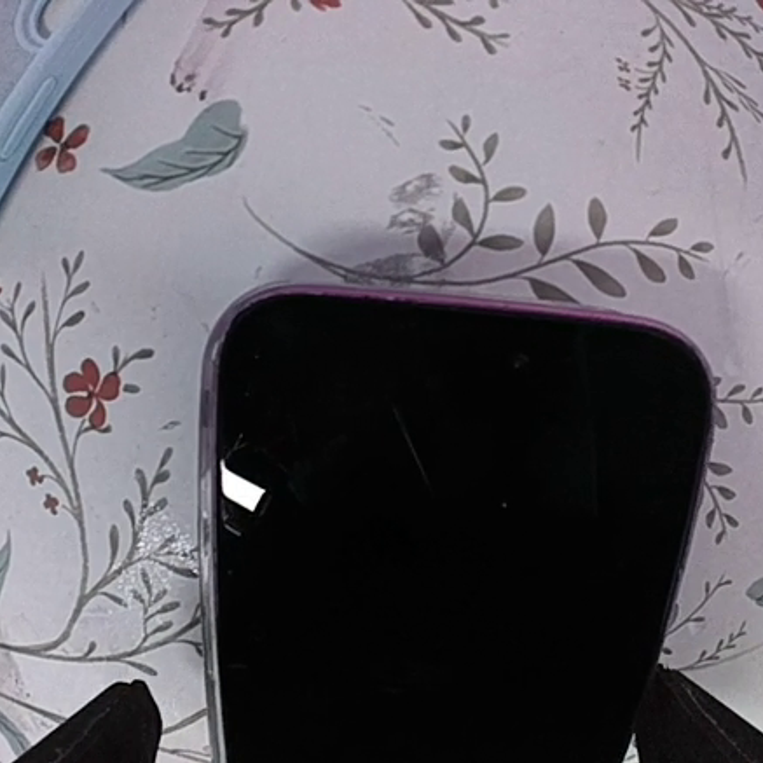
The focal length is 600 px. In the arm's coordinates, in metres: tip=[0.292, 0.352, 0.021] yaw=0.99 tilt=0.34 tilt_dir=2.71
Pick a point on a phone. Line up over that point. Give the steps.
Phone: pixel (454, 559)
Where the gripper would land: (395, 719)
Offset right in the picture ≈ 0.010 m
Offset up in the picture ≈ 0.033 m
Picture right, in the arm's axes = (cos(yaw), sin(yaw)) = (cos(0.99), sin(0.99)) = (0.549, 0.836)
Picture up, in the arm's axes = (-sin(yaw), cos(yaw)) = (-0.836, 0.549)
Move = offset right × picture right + offset up × picture up = 0.010 × (0.549, 0.836) + 0.033 × (-0.836, 0.549) = (-0.022, 0.026) m
Target = tip + move = (0.292, 0.352) + (-0.022, 0.026) = (0.270, 0.378) m
Length of the move = √((-0.022)² + 0.026²) = 0.034 m
Lined up before moving (within 0.02 m)? 0.034 ≥ 0.02, so no
